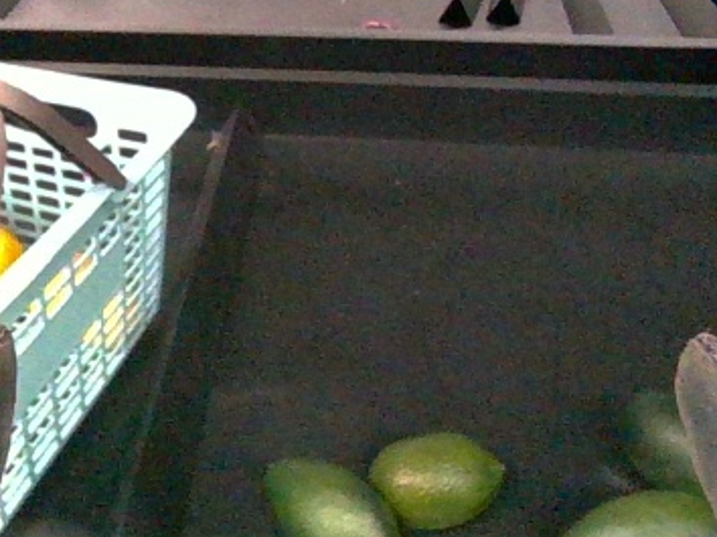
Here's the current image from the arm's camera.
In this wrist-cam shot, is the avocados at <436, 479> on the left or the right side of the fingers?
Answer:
right
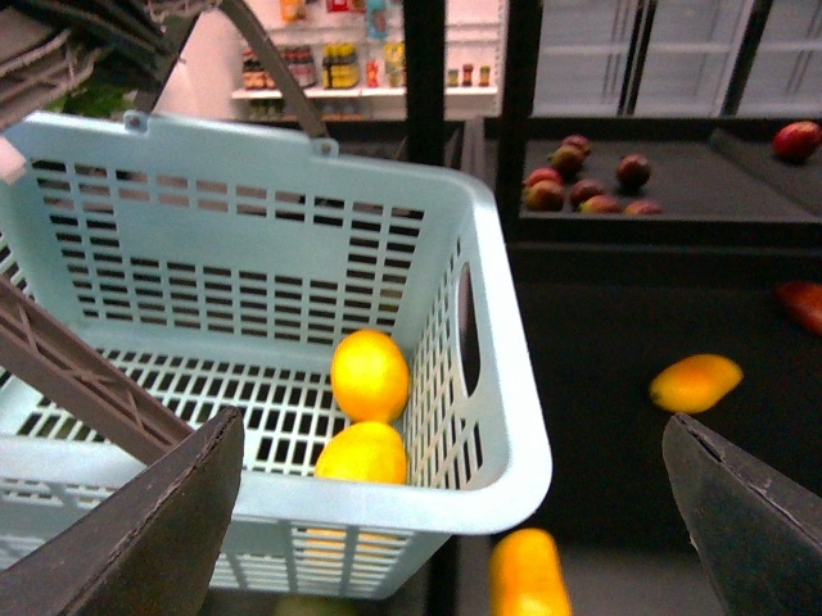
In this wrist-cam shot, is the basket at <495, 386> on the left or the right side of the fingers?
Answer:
right
